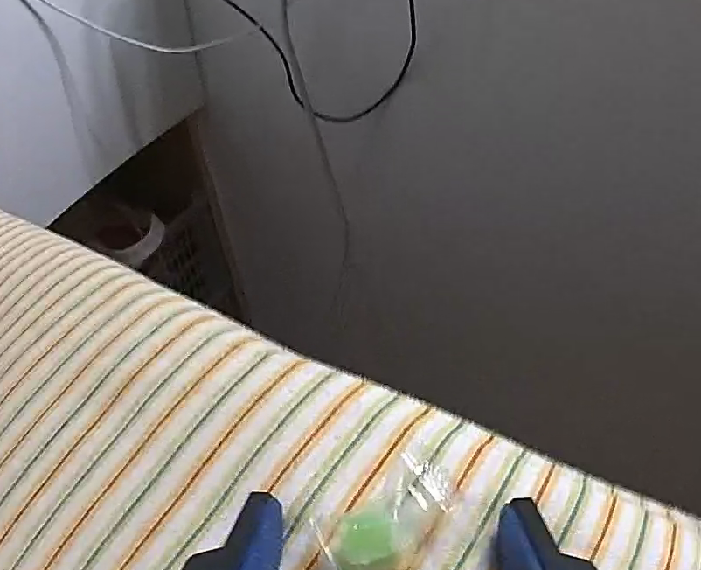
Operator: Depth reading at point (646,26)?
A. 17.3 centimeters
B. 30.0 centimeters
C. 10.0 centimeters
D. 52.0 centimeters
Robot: B.
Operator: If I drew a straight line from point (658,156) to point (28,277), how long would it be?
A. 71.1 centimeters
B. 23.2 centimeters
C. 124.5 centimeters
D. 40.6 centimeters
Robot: D.
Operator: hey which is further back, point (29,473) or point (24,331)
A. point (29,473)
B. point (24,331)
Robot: B.
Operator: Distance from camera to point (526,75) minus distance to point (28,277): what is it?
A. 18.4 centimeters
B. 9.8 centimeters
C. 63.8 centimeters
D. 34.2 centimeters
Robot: A.
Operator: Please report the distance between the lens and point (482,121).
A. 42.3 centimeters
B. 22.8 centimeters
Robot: A.
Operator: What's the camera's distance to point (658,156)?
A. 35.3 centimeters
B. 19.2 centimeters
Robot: A.
